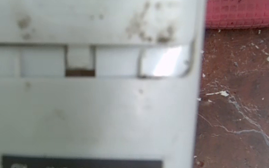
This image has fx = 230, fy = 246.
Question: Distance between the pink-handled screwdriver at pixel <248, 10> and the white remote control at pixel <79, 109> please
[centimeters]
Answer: Around 16.3 centimeters, point to point.

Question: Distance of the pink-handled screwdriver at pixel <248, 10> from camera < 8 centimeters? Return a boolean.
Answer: False

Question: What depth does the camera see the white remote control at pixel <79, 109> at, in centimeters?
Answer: It's about 5.0 centimeters away.

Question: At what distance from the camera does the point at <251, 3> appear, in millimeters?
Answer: The depth is 179 millimeters.

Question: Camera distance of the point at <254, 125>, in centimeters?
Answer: Around 18.5 centimeters.

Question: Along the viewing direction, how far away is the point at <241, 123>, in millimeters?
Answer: I'd say 186 millimeters.

